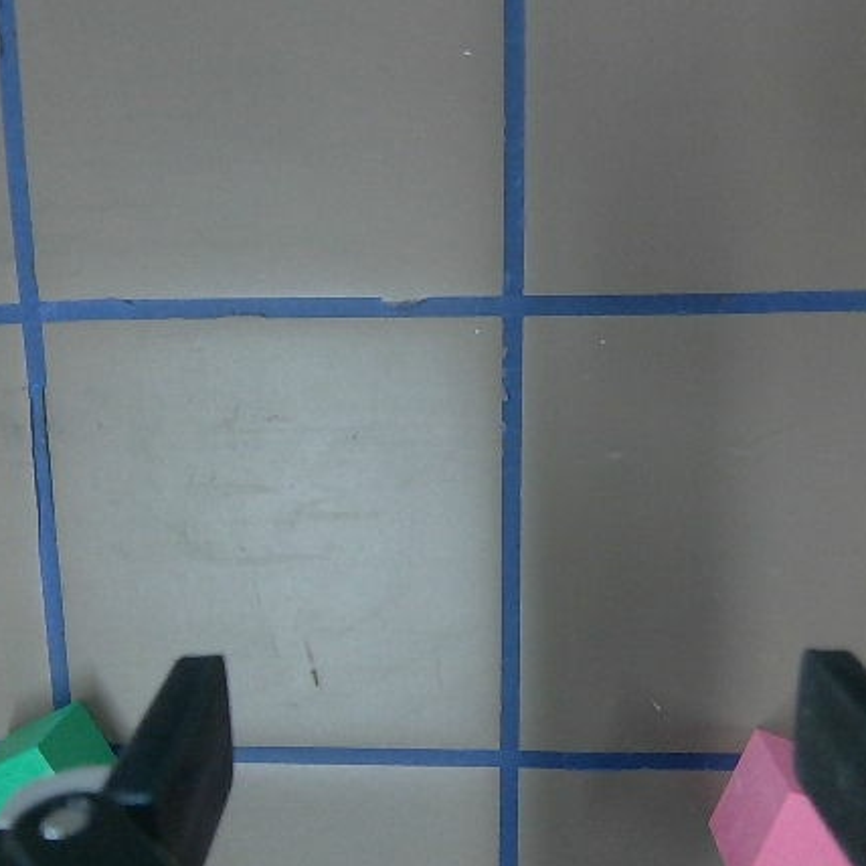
Suppose the green cube located at (59, 741) and the pink cube located at (784, 860) switched positions. On which side of the pink cube located at (784, 860) would the green cube located at (59, 741) then be, right or left? Right.
Which has fewer pixel columns between it and the image's left edge: the pink cube located at (784, 860) or the green cube located at (59, 741)? The green cube.
